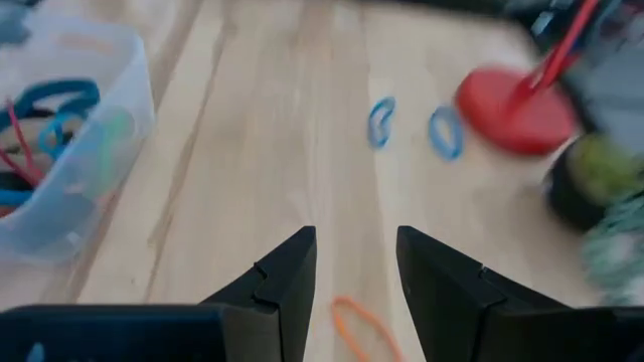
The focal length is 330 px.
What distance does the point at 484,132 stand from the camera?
1.290 ft

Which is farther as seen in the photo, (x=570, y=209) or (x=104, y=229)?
(x=570, y=209)

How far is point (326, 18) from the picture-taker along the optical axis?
49.8 centimetres

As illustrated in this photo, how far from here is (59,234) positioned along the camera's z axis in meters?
0.235

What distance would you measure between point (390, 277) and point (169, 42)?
0.380 metres

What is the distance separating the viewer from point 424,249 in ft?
0.278

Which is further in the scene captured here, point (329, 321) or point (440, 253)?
point (329, 321)

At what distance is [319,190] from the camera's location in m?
0.319

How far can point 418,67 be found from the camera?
465mm

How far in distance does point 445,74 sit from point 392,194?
0.240 m

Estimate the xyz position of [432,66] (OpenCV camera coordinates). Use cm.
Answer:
(15.9, -16.9, 47.3)

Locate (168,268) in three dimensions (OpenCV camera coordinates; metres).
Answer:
(-0.122, 0.068, 0.254)

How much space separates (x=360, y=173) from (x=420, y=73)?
0.211 m

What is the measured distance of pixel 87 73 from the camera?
1.152ft

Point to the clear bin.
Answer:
(60, 151)

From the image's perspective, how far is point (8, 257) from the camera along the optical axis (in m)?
0.228

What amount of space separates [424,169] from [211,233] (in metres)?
0.229

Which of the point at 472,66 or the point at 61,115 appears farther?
the point at 472,66
